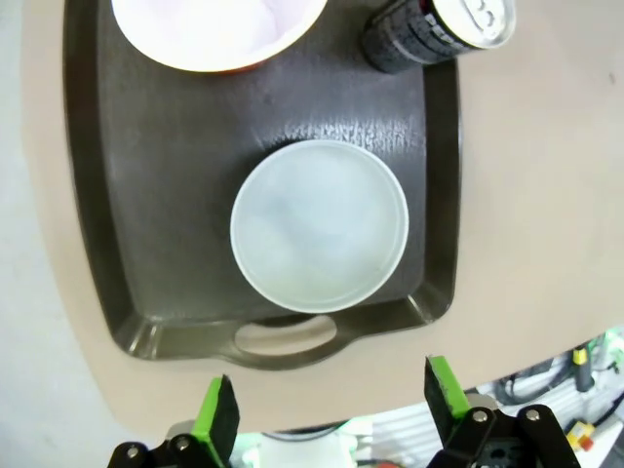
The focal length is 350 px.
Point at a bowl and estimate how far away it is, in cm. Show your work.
Location: (320, 226)
Edge pixels: (319, 139), (319, 313)
Size in the image = 313 - 139 = 174 px
Physical size ≈ 13.8 cm
Depth = focal length * physical size / size in the image = 350 * 13.8 / 174 = 27.8 cm
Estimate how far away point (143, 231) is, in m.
0.25
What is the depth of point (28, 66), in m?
0.19
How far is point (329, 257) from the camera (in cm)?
29.0
